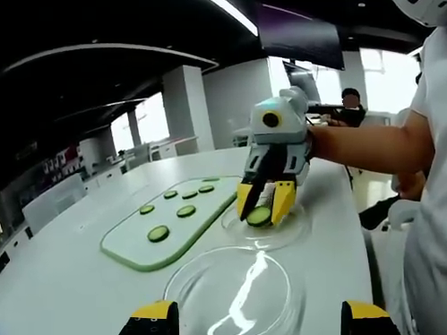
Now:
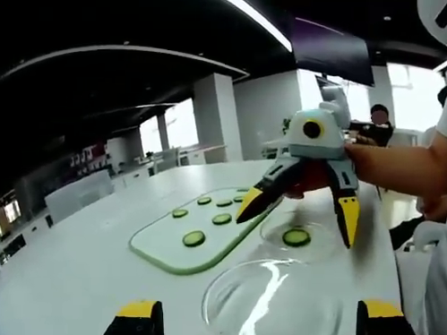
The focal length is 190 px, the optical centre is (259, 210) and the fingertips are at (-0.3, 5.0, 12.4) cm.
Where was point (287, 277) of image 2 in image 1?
[250, 263]
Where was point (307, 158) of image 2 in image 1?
[273, 143]
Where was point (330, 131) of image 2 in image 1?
[289, 118]
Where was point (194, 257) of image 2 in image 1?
[158, 252]
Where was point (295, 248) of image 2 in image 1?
[258, 235]
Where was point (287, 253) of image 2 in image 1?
[249, 241]
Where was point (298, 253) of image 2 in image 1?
[262, 240]
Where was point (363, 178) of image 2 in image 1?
[330, 159]
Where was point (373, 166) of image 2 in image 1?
[340, 146]
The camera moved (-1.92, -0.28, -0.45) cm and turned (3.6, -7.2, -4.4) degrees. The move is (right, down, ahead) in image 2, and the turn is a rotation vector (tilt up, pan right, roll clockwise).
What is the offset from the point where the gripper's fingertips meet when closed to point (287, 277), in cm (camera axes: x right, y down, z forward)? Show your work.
In image 1: (250, 263)
Lens distortion: too large to triangulate
Depth by eye ≈ 17.6 cm
Right of the camera ≈ 2.7 cm
Down from the camera ≈ 6.5 cm
Offset = (right, down, depth) - fingertips = (2.7, 6.5, 17.6) - (-0.3, 5.0, 12.4) = (3.0, 1.5, 5.2) cm
Between the fingers? no
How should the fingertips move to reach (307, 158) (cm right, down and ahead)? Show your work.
In image 1: (273, 143)
Lens distortion: too large to triangulate
Depth by eye ≈ 23.9 cm
Right of the camera ≈ 6.4 cm
Down from the camera ≈ -6.9 cm
Offset = (right, down, depth) - fingertips = (6.4, -6.9, 23.9) - (-0.3, 5.0, 12.4) = (6.7, -11.9, 11.5) cm
Between the fingers? no
